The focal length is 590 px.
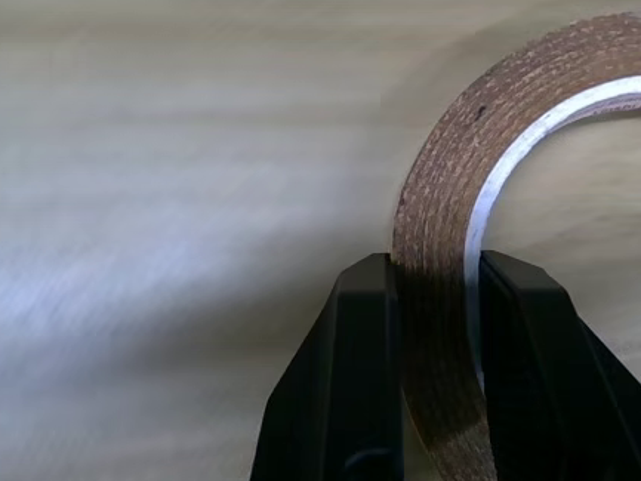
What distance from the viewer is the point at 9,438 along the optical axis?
9.8cm

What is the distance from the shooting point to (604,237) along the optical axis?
0.364 feet

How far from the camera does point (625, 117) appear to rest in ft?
0.351

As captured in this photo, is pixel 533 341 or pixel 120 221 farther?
pixel 120 221

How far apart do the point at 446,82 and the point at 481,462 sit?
2.71 inches

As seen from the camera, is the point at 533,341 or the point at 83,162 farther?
the point at 83,162

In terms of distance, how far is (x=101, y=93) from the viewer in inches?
4.14

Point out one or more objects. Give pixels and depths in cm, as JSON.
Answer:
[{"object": "tan tape", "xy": [616, 48], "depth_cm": 9.8}]

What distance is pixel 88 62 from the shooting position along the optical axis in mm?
106

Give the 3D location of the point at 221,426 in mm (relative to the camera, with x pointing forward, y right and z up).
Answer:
(100, -16, -31)

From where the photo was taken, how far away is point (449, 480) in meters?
0.093

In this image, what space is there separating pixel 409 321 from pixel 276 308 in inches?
0.93

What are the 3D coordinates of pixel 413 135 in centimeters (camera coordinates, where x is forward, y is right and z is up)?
(10.9, 1.8, 2.0)

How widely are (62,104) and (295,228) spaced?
0.046m

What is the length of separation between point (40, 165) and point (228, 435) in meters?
0.056

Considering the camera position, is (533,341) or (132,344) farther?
(132,344)

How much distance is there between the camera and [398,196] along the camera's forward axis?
0.351 ft

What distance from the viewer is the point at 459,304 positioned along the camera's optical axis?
93 mm
